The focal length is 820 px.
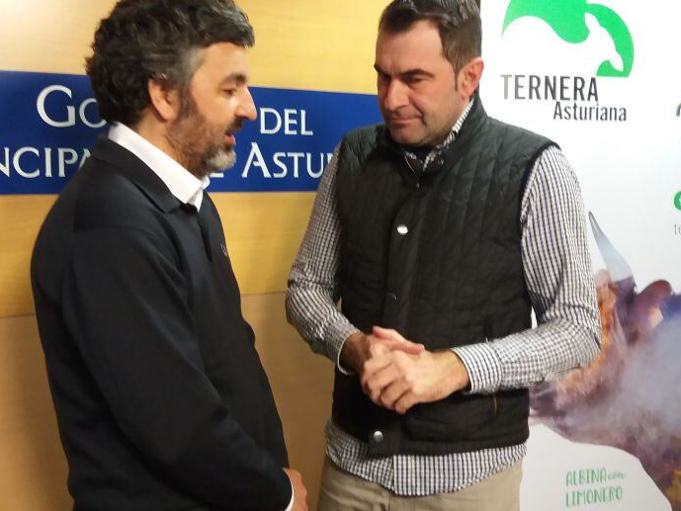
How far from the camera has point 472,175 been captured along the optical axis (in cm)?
166

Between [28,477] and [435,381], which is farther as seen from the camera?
[28,477]

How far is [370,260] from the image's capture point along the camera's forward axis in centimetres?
171

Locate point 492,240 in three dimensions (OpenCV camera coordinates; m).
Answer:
(0.31, -0.03, 1.64)

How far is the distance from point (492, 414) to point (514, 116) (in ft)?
3.34

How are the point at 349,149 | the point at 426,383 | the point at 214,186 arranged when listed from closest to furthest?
the point at 426,383, the point at 349,149, the point at 214,186

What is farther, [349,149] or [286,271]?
[286,271]

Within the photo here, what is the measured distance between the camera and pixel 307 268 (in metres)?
1.85

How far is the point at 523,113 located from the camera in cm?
235

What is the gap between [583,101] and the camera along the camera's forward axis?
2.41m

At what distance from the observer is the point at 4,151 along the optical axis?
1906 millimetres

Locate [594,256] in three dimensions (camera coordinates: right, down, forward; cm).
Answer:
(78, 0, 249)

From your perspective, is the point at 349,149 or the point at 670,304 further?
the point at 670,304

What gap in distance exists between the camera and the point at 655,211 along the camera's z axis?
256 centimetres

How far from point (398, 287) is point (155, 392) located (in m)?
0.54

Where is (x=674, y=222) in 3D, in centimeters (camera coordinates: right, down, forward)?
(106, -10, 259)

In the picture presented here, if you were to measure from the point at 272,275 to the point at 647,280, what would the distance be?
118cm

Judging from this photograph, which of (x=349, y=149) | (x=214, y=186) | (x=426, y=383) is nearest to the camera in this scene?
(x=426, y=383)

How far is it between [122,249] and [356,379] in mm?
600

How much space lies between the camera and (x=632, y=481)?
2.58 metres

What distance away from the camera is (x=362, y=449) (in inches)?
66.8

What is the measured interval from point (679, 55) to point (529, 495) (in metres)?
1.43

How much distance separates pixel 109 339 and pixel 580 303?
0.91 m
